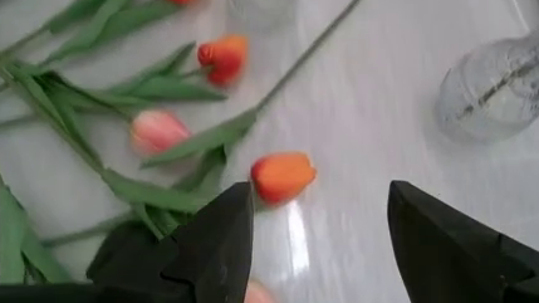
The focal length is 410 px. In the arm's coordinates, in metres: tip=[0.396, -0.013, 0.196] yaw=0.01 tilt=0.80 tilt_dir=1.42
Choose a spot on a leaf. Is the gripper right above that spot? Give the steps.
Leaf: pixel (229, 131)
Where the gripper would land: (256, 273)
Offset right in the image ≈ -0.024 m
Offset up in the image ≈ 0.096 m
Image right, in the arm's axes = (cos(yaw), sin(yaw)) = (cos(0.01), sin(0.01)) = (1.000, 0.010)
Image up, in the arm's axes = (-sin(yaw), cos(yaw)) = (-0.010, 1.000)
Move = offset right × image right + offset up × image up = -0.024 × (1.000, 0.010) + 0.096 × (-0.010, 1.000) = (-0.025, 0.096) m
Target = tip + move = (0.396, -0.013) + (-0.025, 0.096) = (0.371, 0.083) m
Distance to move = √((-0.025)² + 0.096²) = 0.099 m
Lined up (within 0.02 m)? 0.099 ≥ 0.02, so no
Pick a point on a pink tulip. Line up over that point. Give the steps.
Pink tulip: pixel (158, 131)
Where the gripper would land: (256, 273)
Offset right in the image ≈ -0.071 m
Offset up in the image ≈ 0.087 m
Image right, in the arm's axes = (cos(yaw), sin(yaw)) = (cos(0.01), sin(0.01)) = (1.000, 0.010)
Image up, in the arm's axes = (-sin(yaw), cos(yaw)) = (-0.010, 1.000)
Move = offset right × image right + offset up × image up = -0.071 × (1.000, 0.010) + 0.087 × (-0.010, 1.000) = (-0.072, 0.086) m
Target = tip + move = (0.396, -0.013) + (-0.072, 0.086) = (0.324, 0.073) m
Distance to move = √((-0.072)² + 0.086²) = 0.112 m
Lined up to begin with (within 0.02 m)? 0.112 ≥ 0.02, so no
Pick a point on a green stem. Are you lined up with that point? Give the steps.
Green stem: pixel (315, 45)
Where the gripper would land: (256, 273)
Offset right in the image ≈ 0.046 m
Offset up in the image ≈ 0.189 m
Image right, in the arm's axes = (cos(yaw), sin(yaw)) = (cos(0.01), sin(0.01)) = (1.000, 0.010)
Image up, in the arm's axes = (-sin(yaw), cos(yaw)) = (-0.010, 1.000)
Move = offset right × image right + offset up × image up = 0.046 × (1.000, 0.010) + 0.189 × (-0.010, 1.000) = (0.044, 0.189) m
Target = tip + move = (0.396, -0.013) + (0.044, 0.189) = (0.440, 0.176) m
Distance to move = √(0.044² + 0.189²) = 0.194 m
Lined up (within 0.02 m)? 0.194 ≥ 0.02, so no
